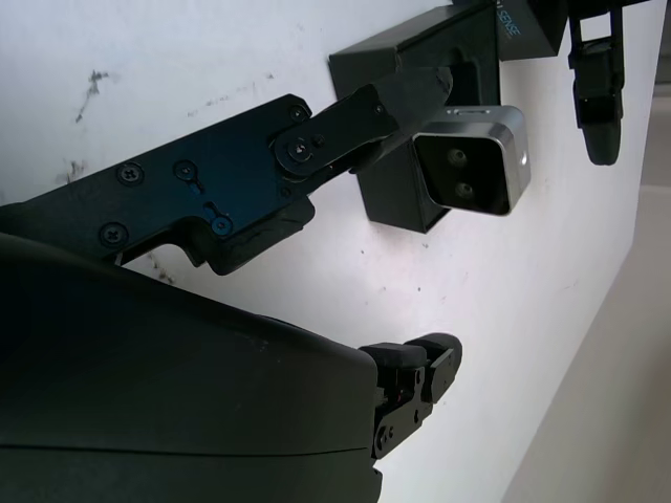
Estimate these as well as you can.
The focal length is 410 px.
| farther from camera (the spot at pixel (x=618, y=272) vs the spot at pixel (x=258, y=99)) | the spot at pixel (x=618, y=272) |
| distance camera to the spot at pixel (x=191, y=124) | 14.7 centimeters |
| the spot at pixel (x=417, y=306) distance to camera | 29.2 centimeters |
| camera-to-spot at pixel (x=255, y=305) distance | 18.7 centimeters |
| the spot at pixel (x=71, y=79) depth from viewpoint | 11.9 centimeters |
